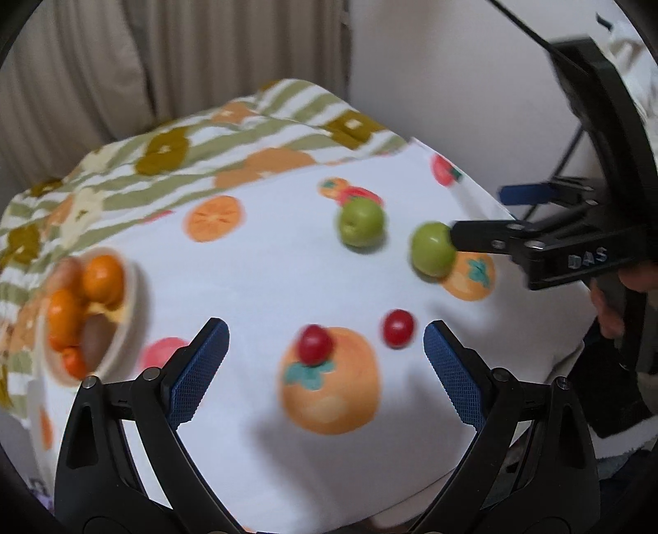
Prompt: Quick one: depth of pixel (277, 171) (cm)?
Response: 65.4

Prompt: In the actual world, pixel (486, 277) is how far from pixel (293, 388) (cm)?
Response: 24.3

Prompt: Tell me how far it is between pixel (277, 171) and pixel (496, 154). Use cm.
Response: 67.2

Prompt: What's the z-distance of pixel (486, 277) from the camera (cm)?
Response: 25.7

